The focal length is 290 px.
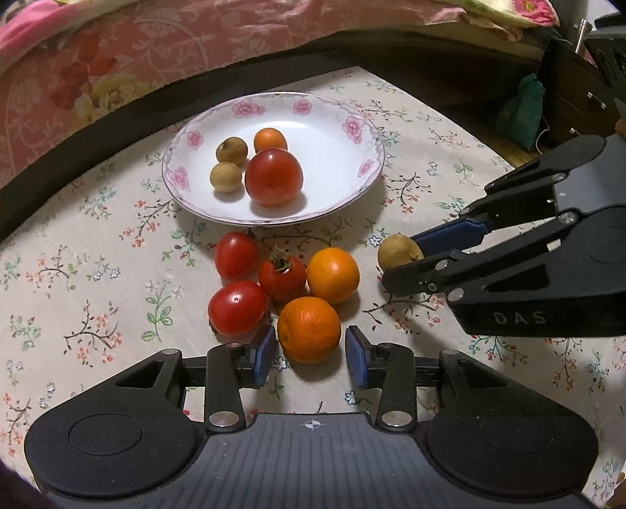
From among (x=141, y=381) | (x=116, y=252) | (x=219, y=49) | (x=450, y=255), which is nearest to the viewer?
(x=141, y=381)

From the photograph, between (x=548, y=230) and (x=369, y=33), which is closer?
(x=548, y=230)

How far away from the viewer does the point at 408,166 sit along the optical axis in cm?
25.3

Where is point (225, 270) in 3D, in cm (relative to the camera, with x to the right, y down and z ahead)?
(-5.1, 0.4, 17.1)

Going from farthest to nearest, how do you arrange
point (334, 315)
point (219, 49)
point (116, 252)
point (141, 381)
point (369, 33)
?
point (369, 33)
point (219, 49)
point (116, 252)
point (334, 315)
point (141, 381)

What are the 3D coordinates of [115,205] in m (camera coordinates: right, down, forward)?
(-0.177, -0.053, 0.218)

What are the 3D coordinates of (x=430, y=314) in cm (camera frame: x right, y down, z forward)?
(7.8, 3.2, 17.6)

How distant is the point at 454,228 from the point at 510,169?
0.656 feet

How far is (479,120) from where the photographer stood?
773mm

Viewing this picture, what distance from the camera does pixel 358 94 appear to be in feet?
1.05

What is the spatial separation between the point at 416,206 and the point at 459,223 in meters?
0.08

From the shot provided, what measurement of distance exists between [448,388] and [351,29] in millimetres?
437

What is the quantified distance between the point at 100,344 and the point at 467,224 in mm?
239

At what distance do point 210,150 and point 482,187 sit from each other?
0.26 metres

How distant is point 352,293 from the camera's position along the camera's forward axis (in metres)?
0.17

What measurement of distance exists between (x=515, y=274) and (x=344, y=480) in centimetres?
8.4

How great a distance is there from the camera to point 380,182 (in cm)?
23.9

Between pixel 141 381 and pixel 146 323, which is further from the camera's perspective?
pixel 146 323

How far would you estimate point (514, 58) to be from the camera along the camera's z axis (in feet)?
1.87

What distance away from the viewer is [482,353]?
0.16 m

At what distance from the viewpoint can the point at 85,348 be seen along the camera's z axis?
149mm

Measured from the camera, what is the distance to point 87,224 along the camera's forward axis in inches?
8.12

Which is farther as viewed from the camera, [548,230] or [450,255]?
[450,255]
